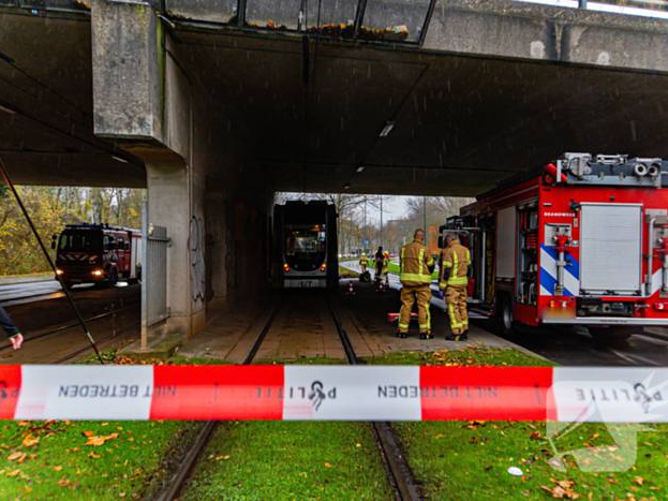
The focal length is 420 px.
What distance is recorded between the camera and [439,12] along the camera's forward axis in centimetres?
672

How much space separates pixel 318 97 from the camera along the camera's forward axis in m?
9.49

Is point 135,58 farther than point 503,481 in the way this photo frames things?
Yes

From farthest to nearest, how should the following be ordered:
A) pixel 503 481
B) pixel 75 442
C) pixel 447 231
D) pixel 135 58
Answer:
pixel 447 231, pixel 135 58, pixel 75 442, pixel 503 481

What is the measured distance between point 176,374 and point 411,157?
45.4 feet

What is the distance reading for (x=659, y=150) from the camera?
537 inches

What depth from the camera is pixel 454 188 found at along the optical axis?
22.5 m

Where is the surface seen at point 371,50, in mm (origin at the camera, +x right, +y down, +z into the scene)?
(649, -3425, 7133)

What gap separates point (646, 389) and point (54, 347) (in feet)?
29.1

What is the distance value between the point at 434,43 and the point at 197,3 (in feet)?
12.4

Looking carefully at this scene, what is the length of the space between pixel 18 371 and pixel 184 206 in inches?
198

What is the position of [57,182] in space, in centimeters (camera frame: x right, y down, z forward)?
(-1312, -321, 1990)

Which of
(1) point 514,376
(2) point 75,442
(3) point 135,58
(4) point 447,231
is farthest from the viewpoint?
(4) point 447,231

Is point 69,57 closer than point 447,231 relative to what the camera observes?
Yes

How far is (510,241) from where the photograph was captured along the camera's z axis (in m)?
8.44

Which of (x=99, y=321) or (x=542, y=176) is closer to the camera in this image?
(x=542, y=176)

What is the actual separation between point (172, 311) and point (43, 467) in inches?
167

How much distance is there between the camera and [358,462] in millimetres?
3482

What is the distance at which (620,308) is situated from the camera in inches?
283

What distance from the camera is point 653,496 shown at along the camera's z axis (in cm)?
297

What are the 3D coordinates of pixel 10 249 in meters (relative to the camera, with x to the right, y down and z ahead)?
(-22.55, -0.07, 29.25)

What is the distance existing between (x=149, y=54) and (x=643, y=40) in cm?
817

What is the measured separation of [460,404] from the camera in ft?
8.73
